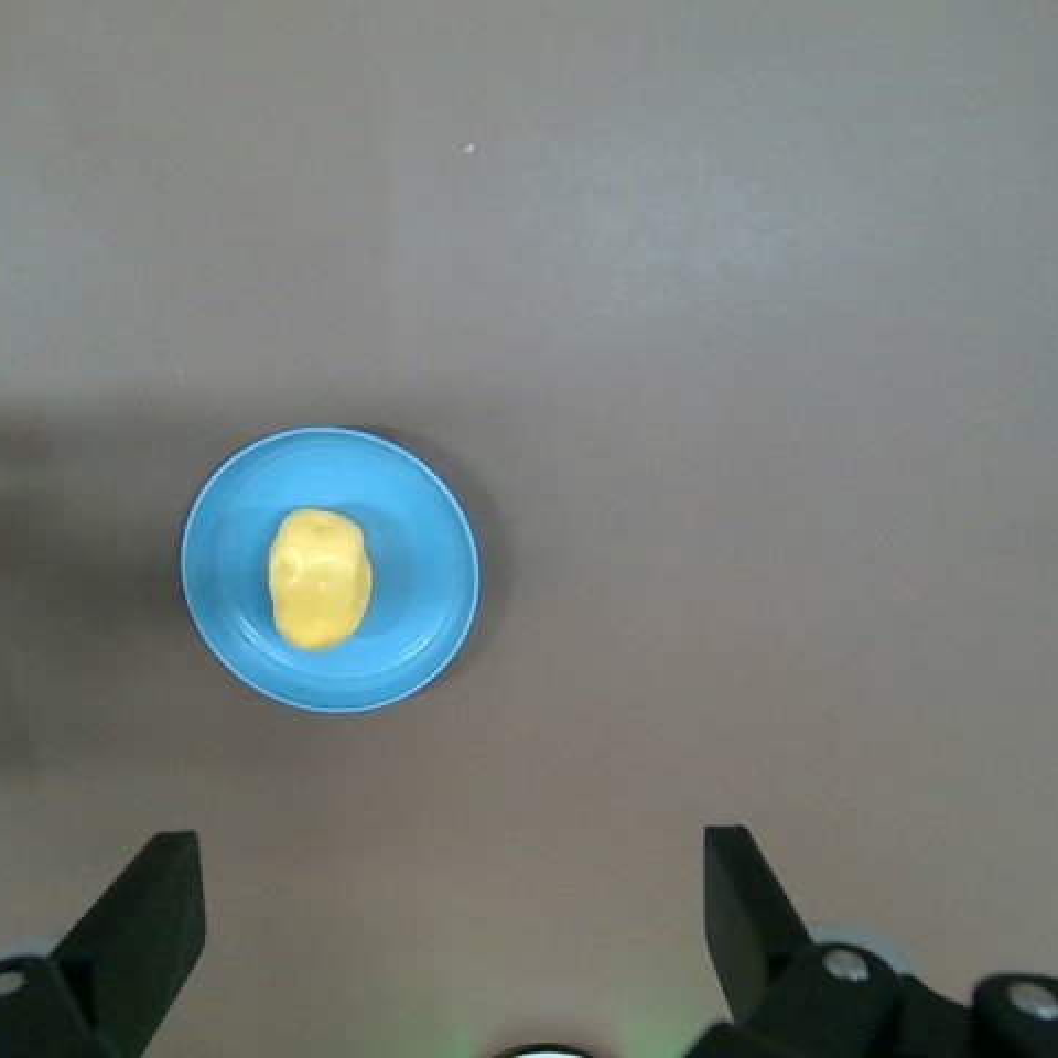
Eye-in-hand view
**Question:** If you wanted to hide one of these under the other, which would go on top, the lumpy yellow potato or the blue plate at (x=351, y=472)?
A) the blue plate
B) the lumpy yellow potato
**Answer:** A)

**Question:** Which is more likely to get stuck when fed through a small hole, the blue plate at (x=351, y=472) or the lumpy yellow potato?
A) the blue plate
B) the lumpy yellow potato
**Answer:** A)

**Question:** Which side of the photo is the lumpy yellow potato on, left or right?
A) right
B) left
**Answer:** B)

